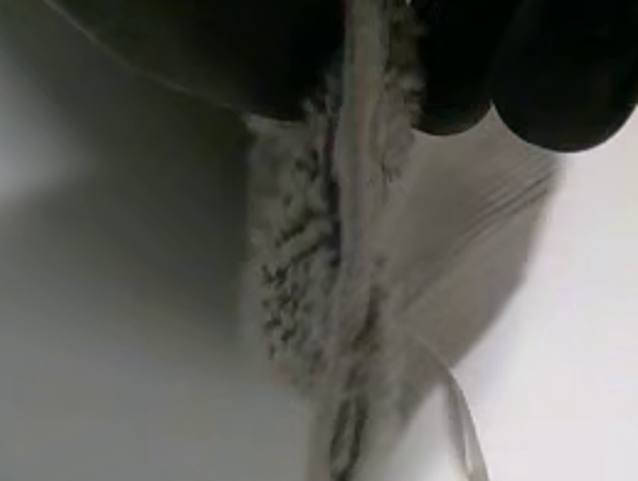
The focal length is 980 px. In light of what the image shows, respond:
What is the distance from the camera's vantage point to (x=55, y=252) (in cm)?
19.7

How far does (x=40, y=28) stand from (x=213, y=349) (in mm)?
89

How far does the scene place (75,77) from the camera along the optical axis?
0.759 ft

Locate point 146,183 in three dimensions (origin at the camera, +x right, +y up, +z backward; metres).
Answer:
(-0.038, 0.013, -0.224)

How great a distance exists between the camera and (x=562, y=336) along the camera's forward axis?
295 mm

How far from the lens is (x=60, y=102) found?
0.223 meters

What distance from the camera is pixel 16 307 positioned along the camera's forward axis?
184 millimetres

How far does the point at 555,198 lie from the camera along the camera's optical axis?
35.2 cm

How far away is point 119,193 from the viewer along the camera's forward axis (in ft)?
0.711

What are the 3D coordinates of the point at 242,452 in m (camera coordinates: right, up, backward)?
(-0.014, -0.041, -0.193)

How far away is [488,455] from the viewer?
239mm

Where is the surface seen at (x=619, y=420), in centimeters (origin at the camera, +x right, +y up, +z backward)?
(9.1, -5.5, -28.7)

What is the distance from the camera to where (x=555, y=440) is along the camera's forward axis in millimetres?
261
